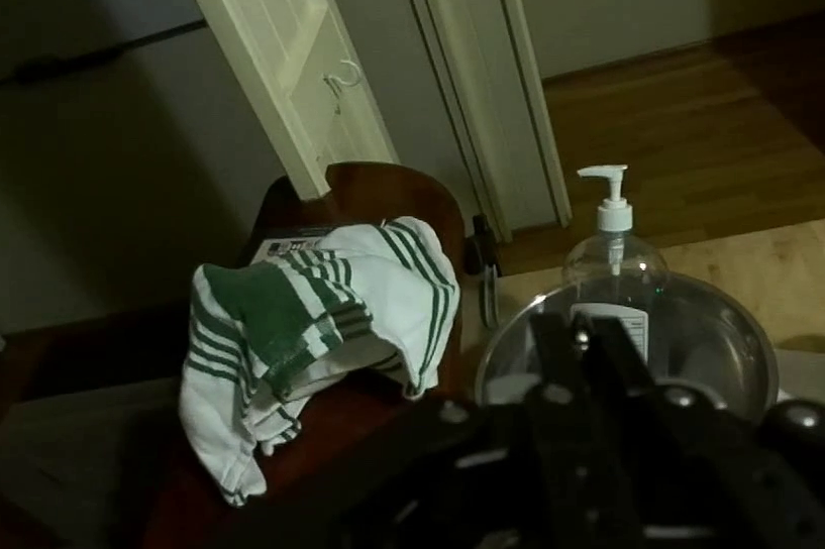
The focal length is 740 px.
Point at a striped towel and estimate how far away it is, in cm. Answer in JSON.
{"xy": [389, 299], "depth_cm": 62.4}
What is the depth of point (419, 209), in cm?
86.9
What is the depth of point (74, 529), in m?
1.453
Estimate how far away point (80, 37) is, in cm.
204.1
